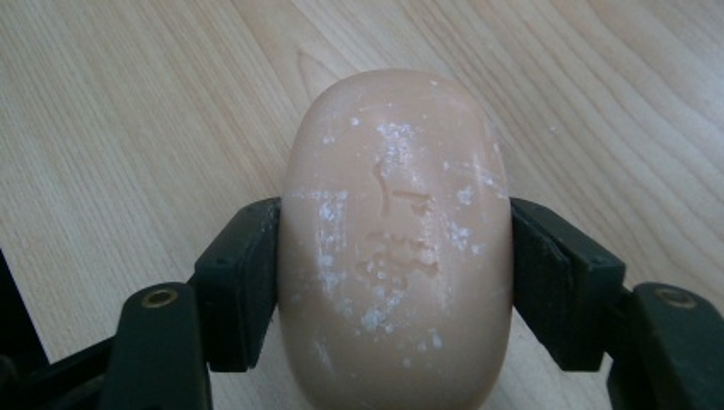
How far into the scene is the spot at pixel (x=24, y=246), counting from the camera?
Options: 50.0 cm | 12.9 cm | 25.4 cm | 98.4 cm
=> 12.9 cm
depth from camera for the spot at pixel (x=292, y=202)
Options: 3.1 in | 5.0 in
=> 3.1 in
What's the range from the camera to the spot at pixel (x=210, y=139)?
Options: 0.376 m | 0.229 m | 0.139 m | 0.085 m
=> 0.139 m
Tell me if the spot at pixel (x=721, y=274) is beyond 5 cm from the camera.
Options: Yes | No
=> Yes
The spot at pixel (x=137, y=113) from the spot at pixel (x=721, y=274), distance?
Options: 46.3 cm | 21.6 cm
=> 21.6 cm
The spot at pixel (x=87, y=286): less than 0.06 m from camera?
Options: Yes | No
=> No
